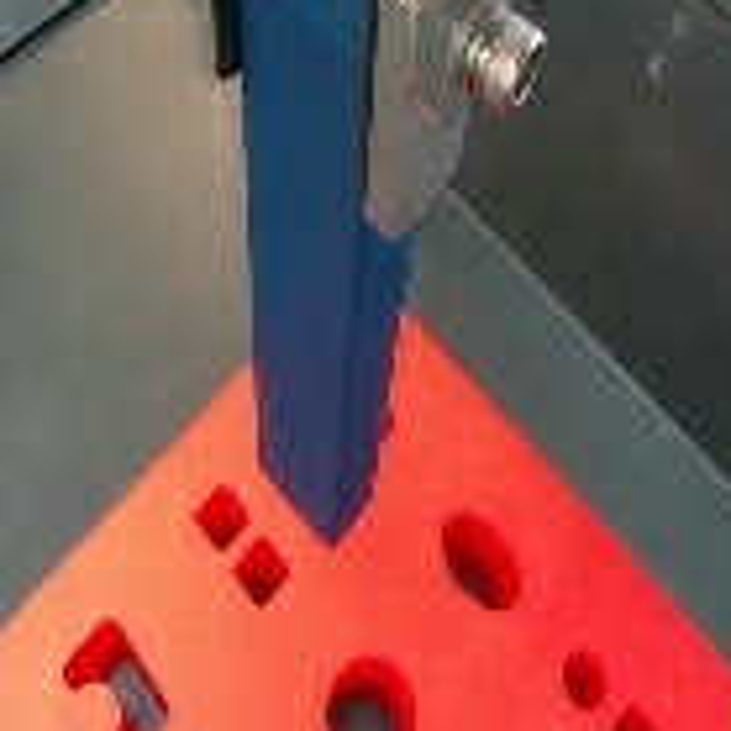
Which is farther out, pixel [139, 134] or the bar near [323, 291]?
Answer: pixel [139, 134]
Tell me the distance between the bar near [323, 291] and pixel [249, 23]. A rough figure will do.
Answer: 46 mm
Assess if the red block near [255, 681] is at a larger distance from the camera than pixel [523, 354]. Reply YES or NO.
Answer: NO
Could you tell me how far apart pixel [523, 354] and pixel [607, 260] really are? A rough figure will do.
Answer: 58 mm
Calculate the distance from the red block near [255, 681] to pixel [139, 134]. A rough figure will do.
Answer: 272 mm
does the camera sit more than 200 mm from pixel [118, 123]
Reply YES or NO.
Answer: YES
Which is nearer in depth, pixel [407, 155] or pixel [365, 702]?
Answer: pixel [407, 155]
